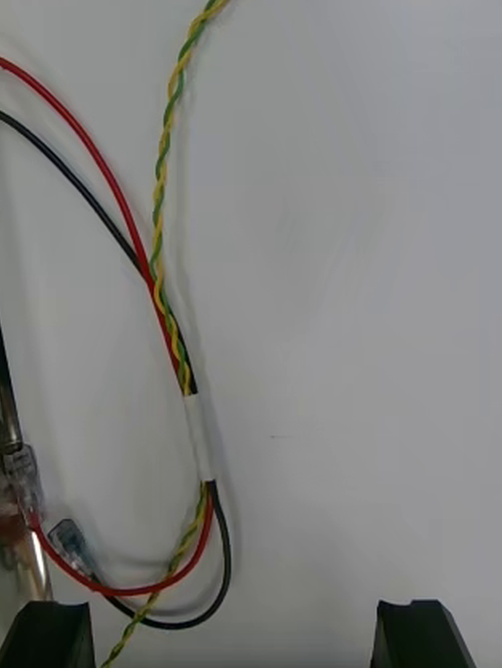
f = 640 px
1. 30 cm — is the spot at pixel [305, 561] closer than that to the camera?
Yes
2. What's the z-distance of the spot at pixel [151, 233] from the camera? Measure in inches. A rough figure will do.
6 in
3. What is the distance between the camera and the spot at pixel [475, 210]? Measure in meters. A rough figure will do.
0.14 m
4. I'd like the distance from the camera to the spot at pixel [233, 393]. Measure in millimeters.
162 mm
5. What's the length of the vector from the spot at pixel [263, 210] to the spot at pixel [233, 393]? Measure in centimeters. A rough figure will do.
5 cm
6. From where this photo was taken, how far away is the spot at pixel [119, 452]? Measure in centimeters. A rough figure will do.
17 cm
